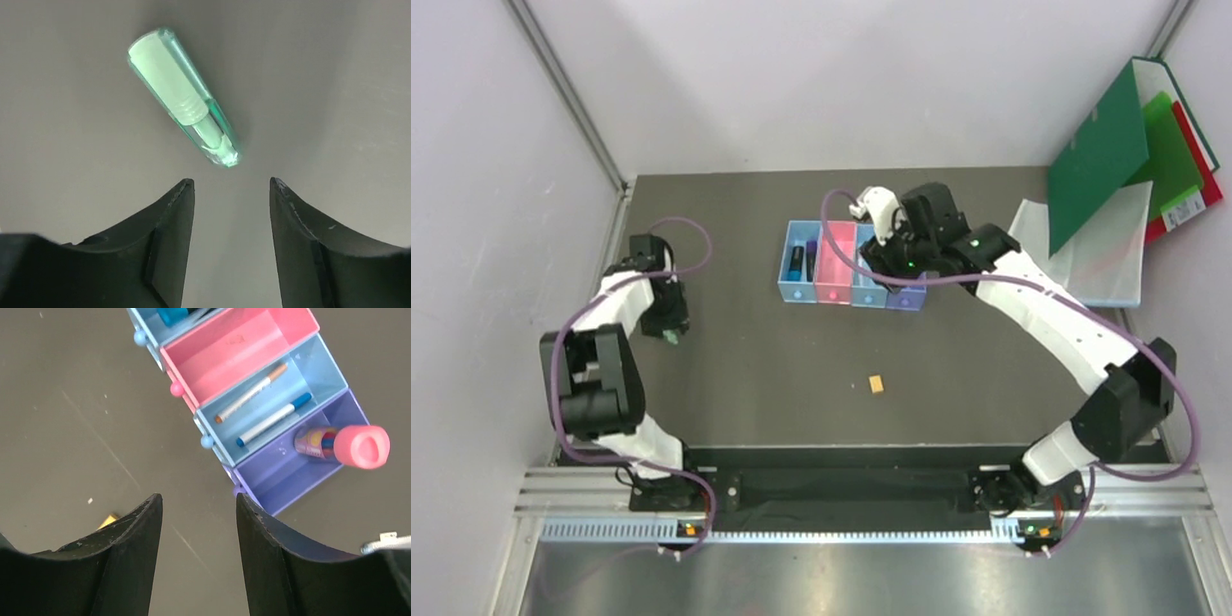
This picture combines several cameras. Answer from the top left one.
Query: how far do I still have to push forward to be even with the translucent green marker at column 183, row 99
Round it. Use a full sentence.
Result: Looking down the gripper's axis, the fingertips are behind the translucent green marker at column 183, row 99 by 3cm.
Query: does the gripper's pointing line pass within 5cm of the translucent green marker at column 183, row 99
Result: Yes
